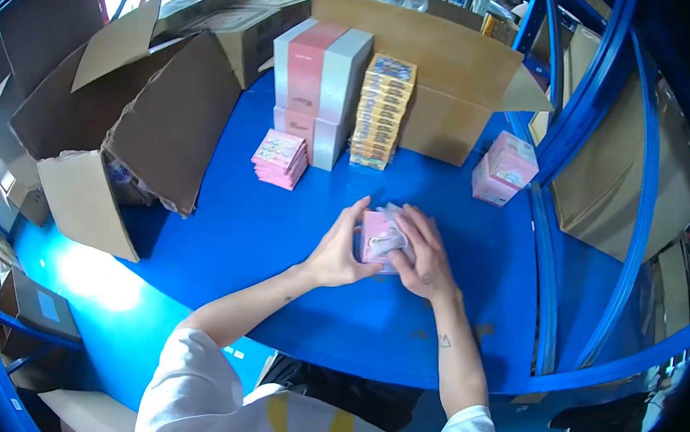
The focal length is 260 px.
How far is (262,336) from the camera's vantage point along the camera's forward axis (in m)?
0.37

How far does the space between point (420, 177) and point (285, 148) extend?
1.046 ft

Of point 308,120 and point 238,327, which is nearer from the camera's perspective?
point 238,327

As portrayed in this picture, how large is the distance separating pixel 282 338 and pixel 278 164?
304mm

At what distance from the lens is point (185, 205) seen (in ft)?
1.43

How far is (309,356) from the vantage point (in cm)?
36.5

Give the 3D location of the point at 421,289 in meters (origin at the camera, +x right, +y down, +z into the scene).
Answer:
(0.114, 0.109, 0.363)

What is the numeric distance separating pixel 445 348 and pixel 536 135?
840 millimetres

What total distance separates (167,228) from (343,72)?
435 mm

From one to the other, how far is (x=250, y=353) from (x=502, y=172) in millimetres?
1376

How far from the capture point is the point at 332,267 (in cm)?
37.6

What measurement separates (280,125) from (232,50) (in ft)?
1.11

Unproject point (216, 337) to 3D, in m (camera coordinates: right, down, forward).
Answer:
(-0.187, 0.184, 0.319)

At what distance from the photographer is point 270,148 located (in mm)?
462

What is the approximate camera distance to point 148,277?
382 mm

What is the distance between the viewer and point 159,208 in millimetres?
412

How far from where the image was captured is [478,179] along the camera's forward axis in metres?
0.55

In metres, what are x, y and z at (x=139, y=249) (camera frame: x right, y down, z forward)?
(-0.386, 0.070, 0.373)

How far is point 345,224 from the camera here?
38.4 cm
